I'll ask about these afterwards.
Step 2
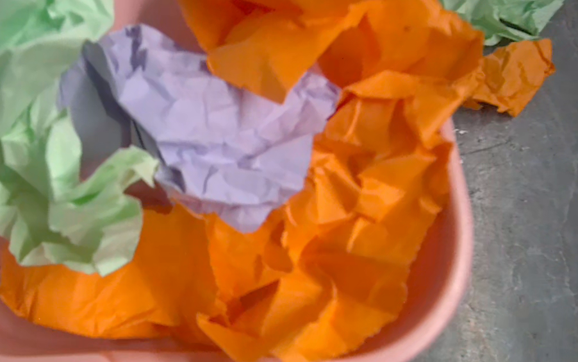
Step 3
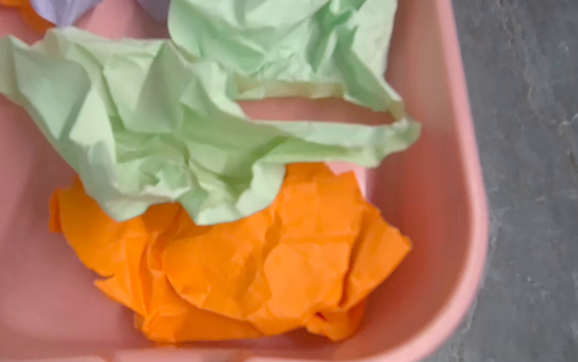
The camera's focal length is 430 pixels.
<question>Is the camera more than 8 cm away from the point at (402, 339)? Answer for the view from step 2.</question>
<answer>Yes</answer>
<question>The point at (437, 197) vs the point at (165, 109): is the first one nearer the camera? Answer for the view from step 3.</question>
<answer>No</answer>
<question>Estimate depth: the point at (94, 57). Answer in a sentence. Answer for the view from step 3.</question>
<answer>Looking through the camera, the point at (94, 57) is about 9.4 cm away.</answer>
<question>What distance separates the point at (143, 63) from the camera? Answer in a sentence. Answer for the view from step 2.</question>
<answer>From where the picture was taken, the point at (143, 63) is about 9.1 cm away.</answer>
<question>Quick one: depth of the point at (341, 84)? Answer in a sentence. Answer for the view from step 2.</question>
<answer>The scene depth at the point at (341, 84) is 11.7 cm.</answer>
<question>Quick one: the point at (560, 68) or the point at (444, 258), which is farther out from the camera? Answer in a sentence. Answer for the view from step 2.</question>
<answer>Comparing how far the point at (444, 258) and the point at (560, 68) are from the camera, the farther is the point at (560, 68).</answer>
